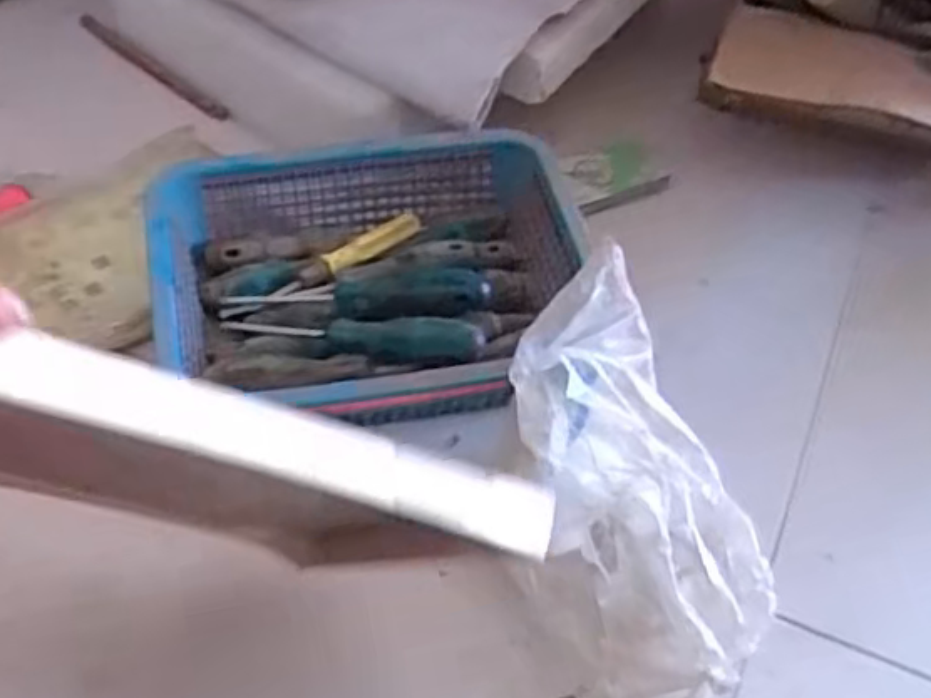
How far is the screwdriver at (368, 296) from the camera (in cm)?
64.1
